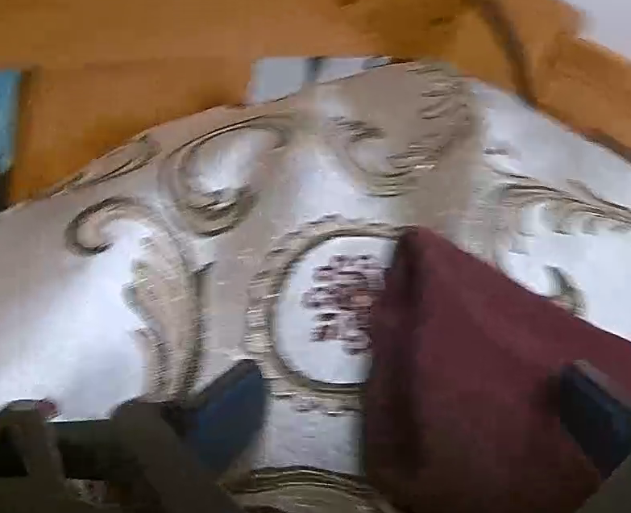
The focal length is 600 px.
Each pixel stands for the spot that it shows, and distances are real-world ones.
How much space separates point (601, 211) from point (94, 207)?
21.6 cm

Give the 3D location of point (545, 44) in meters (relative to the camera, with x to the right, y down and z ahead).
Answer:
(0.157, -0.148, 0.382)

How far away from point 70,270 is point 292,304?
0.074 m

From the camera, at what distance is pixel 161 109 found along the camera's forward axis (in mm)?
262

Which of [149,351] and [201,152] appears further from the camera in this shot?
[201,152]

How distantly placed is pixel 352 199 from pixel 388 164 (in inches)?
1.27

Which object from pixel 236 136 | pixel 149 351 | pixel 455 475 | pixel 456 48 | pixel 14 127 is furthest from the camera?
pixel 456 48

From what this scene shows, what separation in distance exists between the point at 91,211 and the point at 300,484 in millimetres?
115

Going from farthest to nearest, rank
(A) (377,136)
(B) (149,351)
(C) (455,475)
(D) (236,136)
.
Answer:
(A) (377,136)
(D) (236,136)
(B) (149,351)
(C) (455,475)

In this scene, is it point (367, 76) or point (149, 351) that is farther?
point (367, 76)

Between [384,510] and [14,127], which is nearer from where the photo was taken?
[384,510]

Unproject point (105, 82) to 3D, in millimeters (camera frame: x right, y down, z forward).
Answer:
(-89, -69, 232)

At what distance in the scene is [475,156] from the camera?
247mm

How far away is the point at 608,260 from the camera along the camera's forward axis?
236 mm

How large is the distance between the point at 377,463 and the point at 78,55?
18.1 cm

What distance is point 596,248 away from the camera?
23.8 cm

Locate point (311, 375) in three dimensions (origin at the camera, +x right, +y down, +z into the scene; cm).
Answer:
(-0.2, 3.7, 18.7)

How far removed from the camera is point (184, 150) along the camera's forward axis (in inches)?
9.41

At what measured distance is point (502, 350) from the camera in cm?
16.0

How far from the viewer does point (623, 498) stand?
0.215 feet

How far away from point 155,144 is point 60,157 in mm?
41

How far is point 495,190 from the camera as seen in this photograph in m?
0.237

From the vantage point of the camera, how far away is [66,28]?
20.2 centimetres
